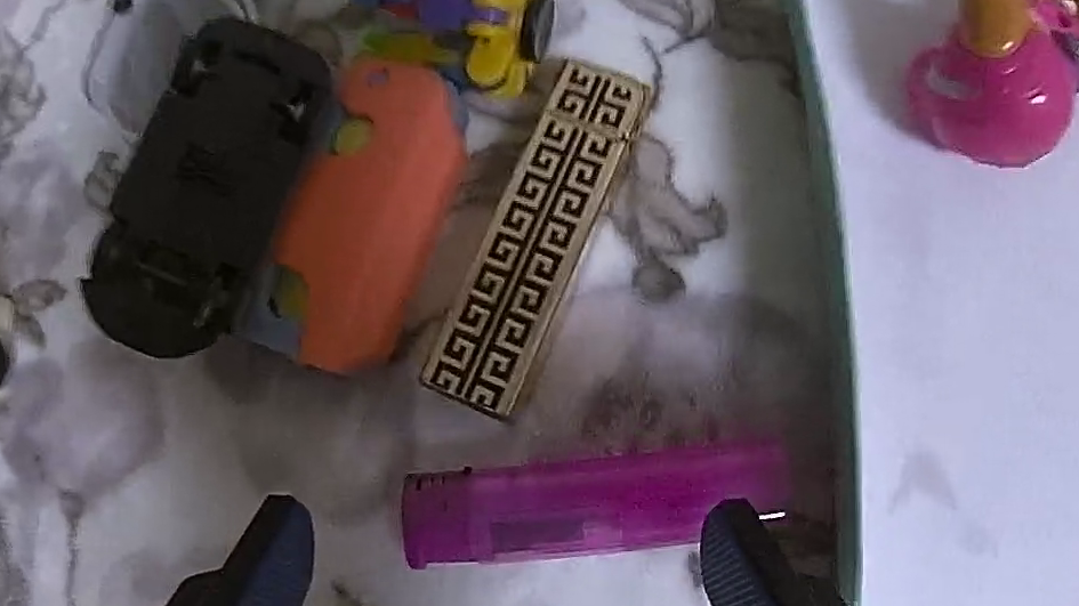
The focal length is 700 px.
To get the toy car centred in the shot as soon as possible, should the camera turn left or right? left
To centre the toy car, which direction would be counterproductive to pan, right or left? right
